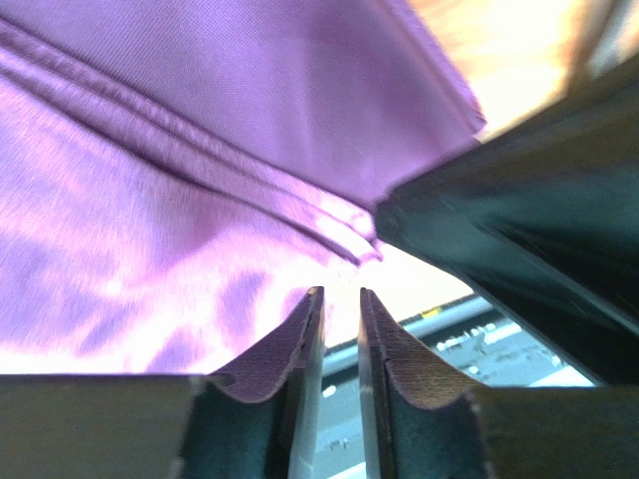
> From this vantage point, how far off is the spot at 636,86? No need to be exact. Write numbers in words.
Six centimetres.
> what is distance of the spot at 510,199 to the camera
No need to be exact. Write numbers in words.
Eight centimetres.
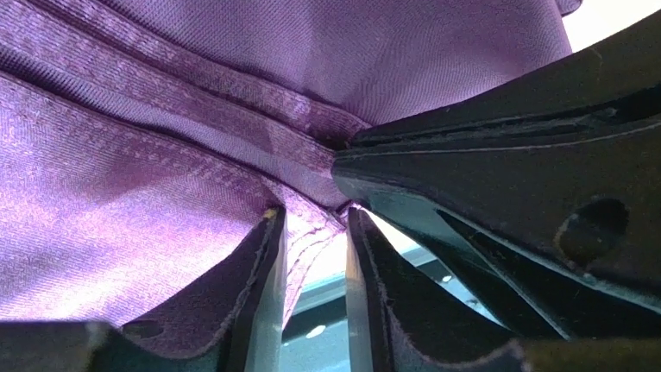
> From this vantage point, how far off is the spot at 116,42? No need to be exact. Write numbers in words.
Nine centimetres.
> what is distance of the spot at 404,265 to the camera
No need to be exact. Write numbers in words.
Ten centimetres.
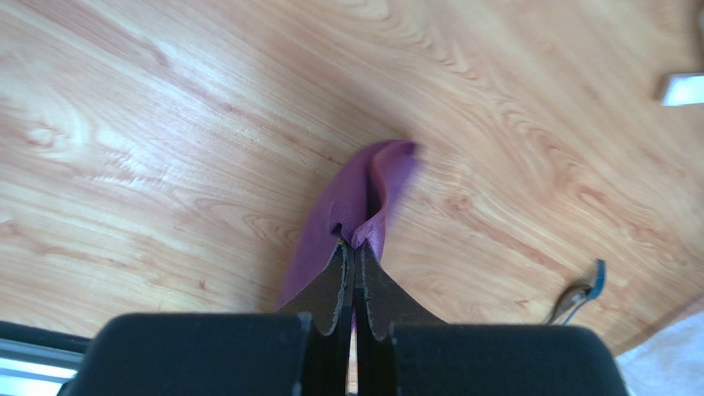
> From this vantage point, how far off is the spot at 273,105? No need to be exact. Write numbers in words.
Twenty-nine centimetres.
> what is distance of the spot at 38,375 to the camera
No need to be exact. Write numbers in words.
Thirty-two centimetres.
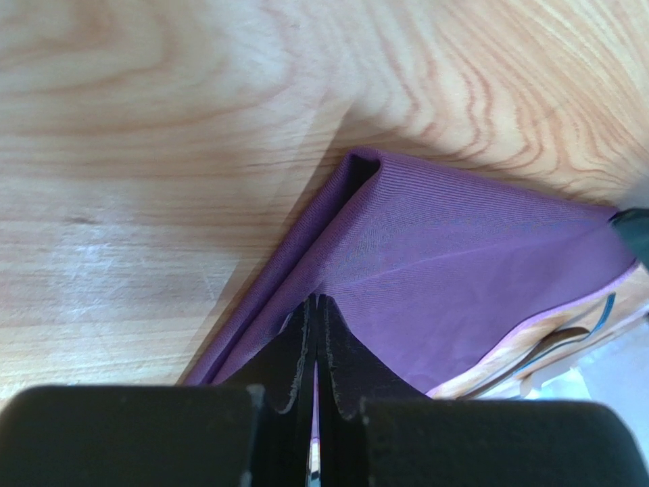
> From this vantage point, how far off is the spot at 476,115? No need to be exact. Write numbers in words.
Eleven centimetres.
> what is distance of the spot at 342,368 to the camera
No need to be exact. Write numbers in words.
Eight centimetres.
